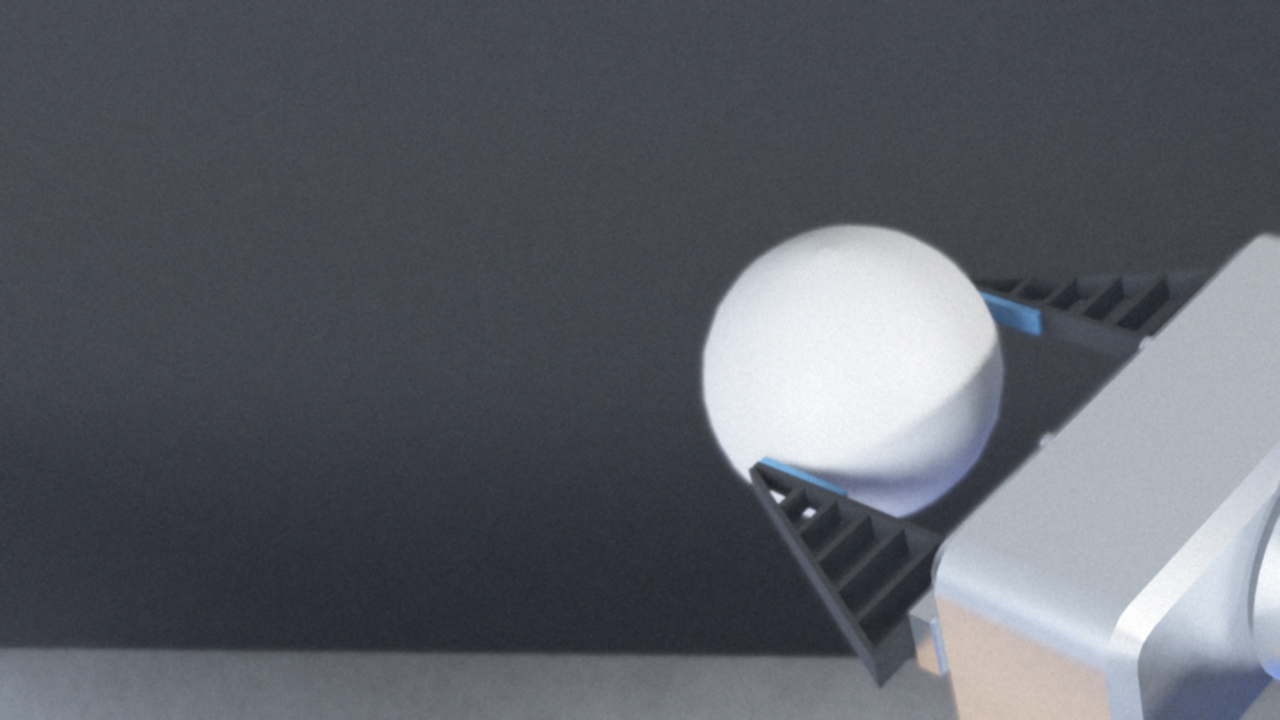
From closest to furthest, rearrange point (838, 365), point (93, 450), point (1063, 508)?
1. point (1063, 508)
2. point (838, 365)
3. point (93, 450)

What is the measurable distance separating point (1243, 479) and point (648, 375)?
2.099ft

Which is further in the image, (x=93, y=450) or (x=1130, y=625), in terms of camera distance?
(x=93, y=450)

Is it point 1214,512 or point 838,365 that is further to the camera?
point 838,365

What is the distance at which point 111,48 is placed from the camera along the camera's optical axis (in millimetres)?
743

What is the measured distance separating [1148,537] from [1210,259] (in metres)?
0.563

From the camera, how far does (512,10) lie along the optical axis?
0.722 metres

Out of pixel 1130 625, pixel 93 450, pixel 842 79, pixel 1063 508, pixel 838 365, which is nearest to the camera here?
pixel 1130 625

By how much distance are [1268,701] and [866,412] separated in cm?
105.0

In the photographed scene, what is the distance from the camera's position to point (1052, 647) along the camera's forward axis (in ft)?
1.127

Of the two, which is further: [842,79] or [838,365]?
[842,79]

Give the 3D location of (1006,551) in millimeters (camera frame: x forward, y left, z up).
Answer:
(353, -65, -34)

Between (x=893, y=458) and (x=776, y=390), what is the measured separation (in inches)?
1.12

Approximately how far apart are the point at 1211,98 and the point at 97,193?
45.4 centimetres

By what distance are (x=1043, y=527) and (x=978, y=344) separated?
77mm

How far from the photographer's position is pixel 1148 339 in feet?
1.304

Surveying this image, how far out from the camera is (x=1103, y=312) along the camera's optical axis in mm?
446

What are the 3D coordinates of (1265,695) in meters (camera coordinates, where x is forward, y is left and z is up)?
(1.368, -0.430, -0.230)

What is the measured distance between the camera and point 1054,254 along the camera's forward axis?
0.878 metres

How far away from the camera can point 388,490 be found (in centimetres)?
111.4

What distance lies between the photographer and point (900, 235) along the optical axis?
1.440ft

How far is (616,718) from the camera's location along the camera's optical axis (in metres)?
1.349

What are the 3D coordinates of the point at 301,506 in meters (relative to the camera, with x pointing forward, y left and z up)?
(1.135, 0.193, -0.084)
